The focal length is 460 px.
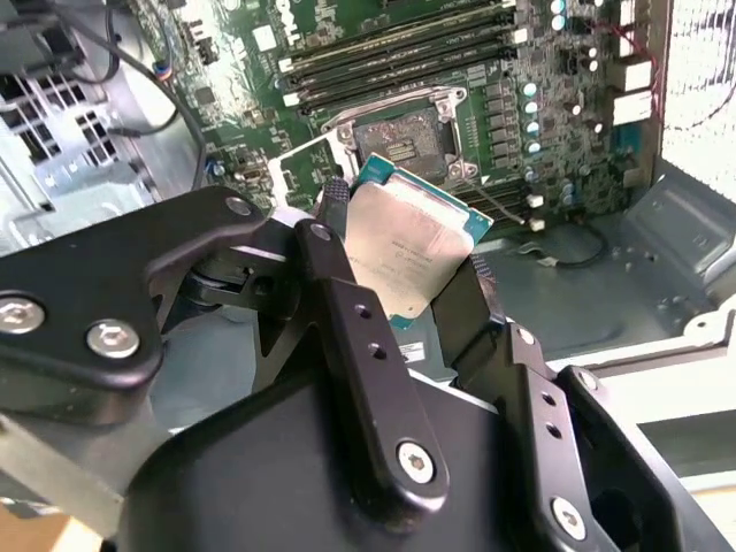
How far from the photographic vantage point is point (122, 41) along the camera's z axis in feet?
1.004

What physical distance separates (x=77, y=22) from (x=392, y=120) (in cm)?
20.2

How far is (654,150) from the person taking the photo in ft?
0.972

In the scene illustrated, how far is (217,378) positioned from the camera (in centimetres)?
31.7

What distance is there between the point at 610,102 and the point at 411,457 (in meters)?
0.306

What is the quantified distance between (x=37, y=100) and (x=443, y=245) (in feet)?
0.908

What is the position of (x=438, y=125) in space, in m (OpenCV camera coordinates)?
(0.051, -0.103, 0.318)

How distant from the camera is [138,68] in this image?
29.1 centimetres

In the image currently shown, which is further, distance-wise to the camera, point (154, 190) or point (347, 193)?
point (154, 190)

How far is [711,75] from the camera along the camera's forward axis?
31.9 cm

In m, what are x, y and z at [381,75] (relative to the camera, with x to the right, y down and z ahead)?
(0.010, -0.131, 0.301)

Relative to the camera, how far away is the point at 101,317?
0.211ft

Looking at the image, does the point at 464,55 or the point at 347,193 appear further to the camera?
the point at 464,55

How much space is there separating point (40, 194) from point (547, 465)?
0.997 feet

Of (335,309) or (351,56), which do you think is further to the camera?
(351,56)

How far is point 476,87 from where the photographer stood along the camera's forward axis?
0.306m

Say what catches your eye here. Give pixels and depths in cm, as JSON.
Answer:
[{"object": "socket", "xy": [397, 137], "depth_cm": 32.3}, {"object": "cpu", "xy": [404, 246], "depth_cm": 14.4}]

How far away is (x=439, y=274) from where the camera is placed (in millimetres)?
150
